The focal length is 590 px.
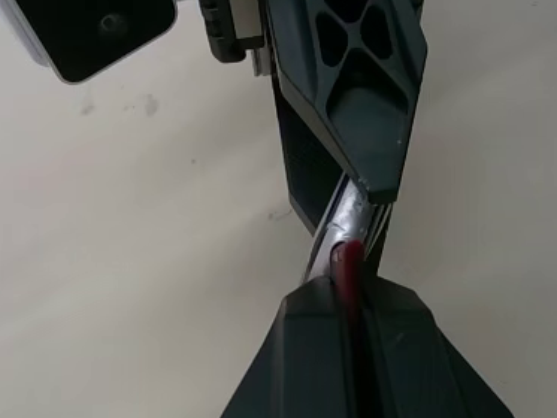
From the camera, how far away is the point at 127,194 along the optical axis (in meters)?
0.315

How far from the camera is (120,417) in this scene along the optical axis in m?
0.236

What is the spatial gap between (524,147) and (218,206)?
13.4 centimetres

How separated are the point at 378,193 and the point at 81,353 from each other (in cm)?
20.9

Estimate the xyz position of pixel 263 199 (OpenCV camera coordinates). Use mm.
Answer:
(-7, -4, 264)

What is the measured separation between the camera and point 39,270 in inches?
12.43

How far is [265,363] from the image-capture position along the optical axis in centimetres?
7.5

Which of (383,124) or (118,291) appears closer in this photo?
(383,124)

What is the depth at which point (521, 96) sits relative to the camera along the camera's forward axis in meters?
0.228

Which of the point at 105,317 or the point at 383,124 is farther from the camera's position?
the point at 105,317

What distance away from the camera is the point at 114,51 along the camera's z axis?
165 mm

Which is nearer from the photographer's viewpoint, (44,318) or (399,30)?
(399,30)

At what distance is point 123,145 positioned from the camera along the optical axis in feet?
1.120

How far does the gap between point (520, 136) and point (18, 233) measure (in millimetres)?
276

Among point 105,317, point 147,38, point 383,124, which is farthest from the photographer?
point 105,317

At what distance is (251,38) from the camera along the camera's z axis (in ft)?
0.540

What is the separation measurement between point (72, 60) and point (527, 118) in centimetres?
16.1

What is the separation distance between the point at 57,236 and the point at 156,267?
8.3 centimetres

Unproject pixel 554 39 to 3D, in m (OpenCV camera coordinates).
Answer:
(0.111, -0.068, 0.236)

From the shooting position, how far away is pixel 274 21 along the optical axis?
0.376ft

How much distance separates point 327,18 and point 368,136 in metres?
0.024

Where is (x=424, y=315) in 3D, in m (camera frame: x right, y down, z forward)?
(0.019, 0.014, 0.077)

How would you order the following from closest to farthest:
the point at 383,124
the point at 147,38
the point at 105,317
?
the point at 383,124 < the point at 147,38 < the point at 105,317
